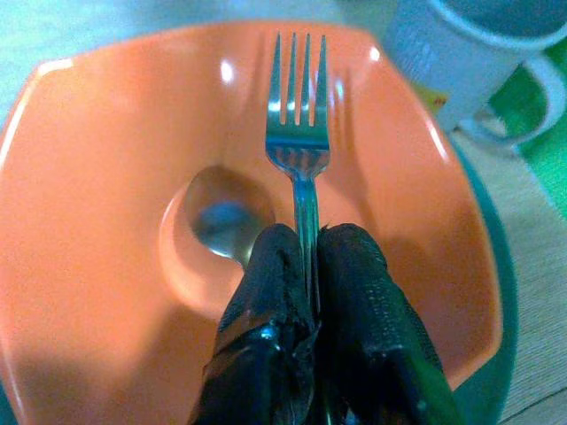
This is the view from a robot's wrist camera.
What's the distance to the fork located at x=299, y=132 from the camera position? Tell me briefly. 13.3 centimeters or so.
which one closer to camera, the surface at x=11, y=284 or the surface at x=419, y=110? Tell me briefly. The surface at x=11, y=284 sits closer.
Quick one: the surface at x=313, y=370 or the surface at x=476, y=39, which is farther out from the camera? Tell me briefly. the surface at x=476, y=39
hey which is further back, the surface at x=524, y=274 or the surface at x=291, y=294
Tell me briefly. The surface at x=524, y=274 is the farther one.
Looking at this photo, what's the depth of the surface at x=155, y=337? Tell me briefly. 14.6 centimeters from the camera.
